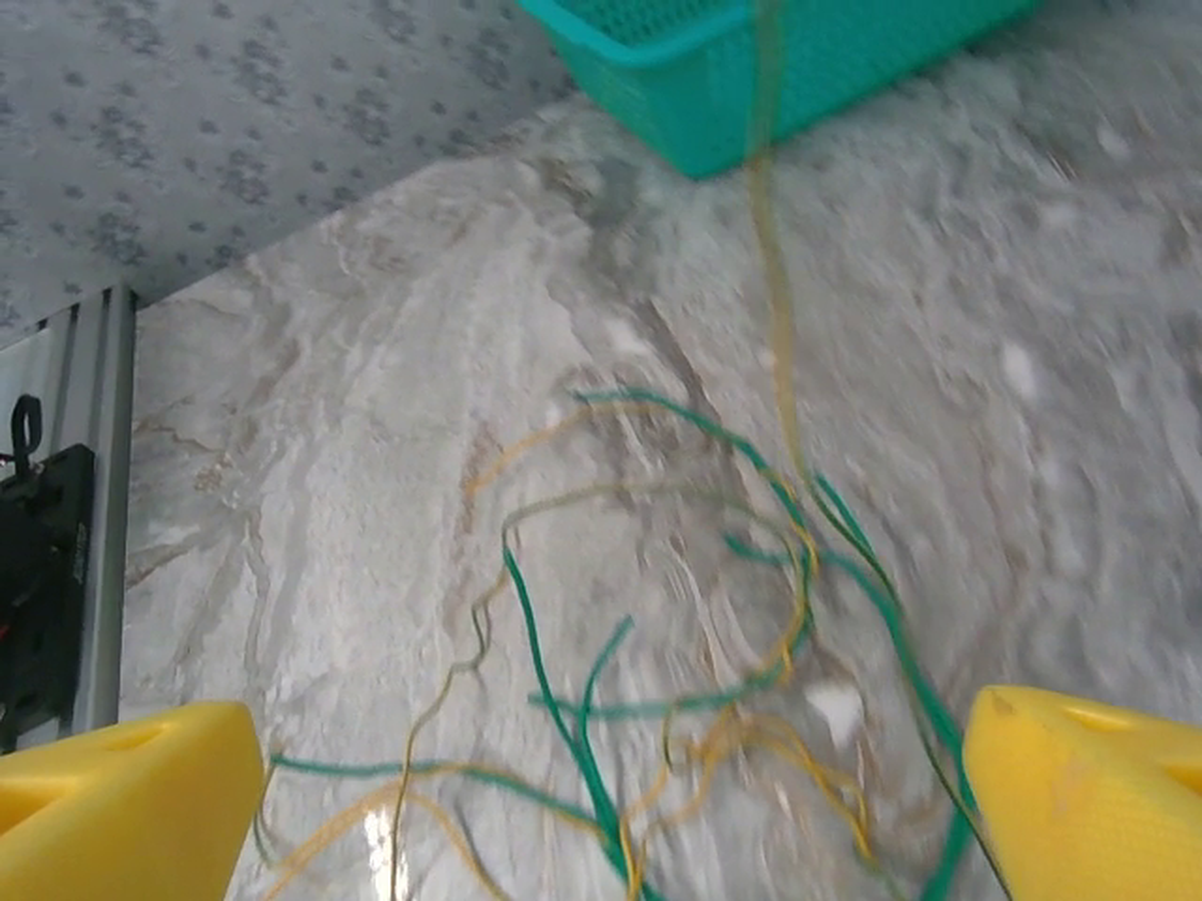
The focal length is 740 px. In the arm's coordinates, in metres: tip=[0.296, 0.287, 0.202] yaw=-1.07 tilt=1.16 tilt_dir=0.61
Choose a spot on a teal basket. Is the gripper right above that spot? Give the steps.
Teal basket: pixel (789, 57)
Where the gripper would land: below the picture
Offset right in the picture ≈ 0.089 m
Offset up in the picture ≈ 0.415 m
Picture right, in the arm's axes = (cos(yaw), sin(yaw)) = (cos(-1.07), sin(-1.07)) = (0.480, -0.877)
Picture up, in the arm's axes = (-sin(yaw), cos(yaw)) = (0.877, 0.480)
Move = offset right × picture right + offset up × picture up = 0.089 × (0.480, -0.877) + 0.415 × (0.877, 0.480) = (0.407, 0.121) m
Goal = tip + move = (0.296, 0.287) + (0.407, 0.121) = (0.703, 0.408) m
Length of the move = √(0.407² + 0.121²) = 0.425 m
Lined up (within 0.02 m)? 0.425 ≥ 0.02, so no
